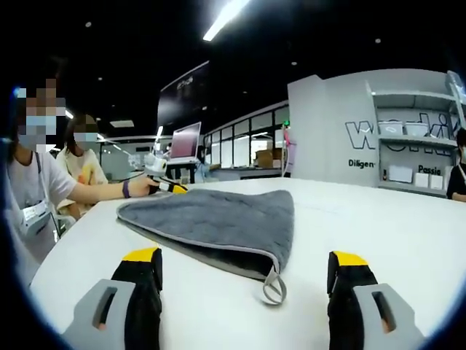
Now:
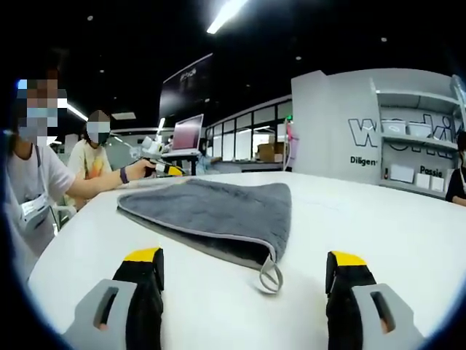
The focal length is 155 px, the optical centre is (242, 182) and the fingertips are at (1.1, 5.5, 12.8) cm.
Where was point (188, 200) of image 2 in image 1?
[189, 210]
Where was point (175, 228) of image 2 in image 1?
[176, 238]
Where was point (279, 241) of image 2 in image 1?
[282, 251]
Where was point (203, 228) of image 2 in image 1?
[205, 239]
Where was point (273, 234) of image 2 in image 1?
[276, 244]
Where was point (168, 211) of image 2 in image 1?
[169, 221]
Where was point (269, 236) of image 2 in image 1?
[272, 246]
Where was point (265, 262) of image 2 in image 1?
[269, 274]
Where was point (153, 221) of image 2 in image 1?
[154, 231]
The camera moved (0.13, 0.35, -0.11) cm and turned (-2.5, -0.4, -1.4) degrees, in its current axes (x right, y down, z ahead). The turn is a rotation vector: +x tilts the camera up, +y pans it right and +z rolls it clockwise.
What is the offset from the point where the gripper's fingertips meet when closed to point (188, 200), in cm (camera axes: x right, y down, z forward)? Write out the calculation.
Same point in image 1: (189, 210)
Lens distortion: small
With the camera's turn undone = (189, 210) rotated by (2.5, 0.4, 1.4) degrees = (190, 202)
Disparity in x = 190 - 188 = 2 px, too small to triangulate
Estimated depth ≈ 28.9 cm
Right of the camera ≈ -10.6 cm
Down from the camera ≈ 3.6 cm
Offset = (right, down, depth) - fingertips = (-10.6, 3.6, 28.9) - (1.1, 5.5, 12.8) = (-11.7, -1.9, 16.1) cm
Would closing now pinch that exact spot? no
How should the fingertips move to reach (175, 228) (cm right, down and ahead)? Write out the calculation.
Same point in image 1: (176, 238)
Lens distortion: too large to triangulate
Estimated depth ≈ 18.4 cm
Right of the camera ≈ -8.8 cm
Down from the camera ≈ 6.0 cm
Offset = (right, down, depth) - fingertips = (-8.8, 6.0, 18.4) - (1.1, 5.5, 12.8) = (-9.9, 0.5, 5.6) cm
Would closing now pinch that exact spot? no
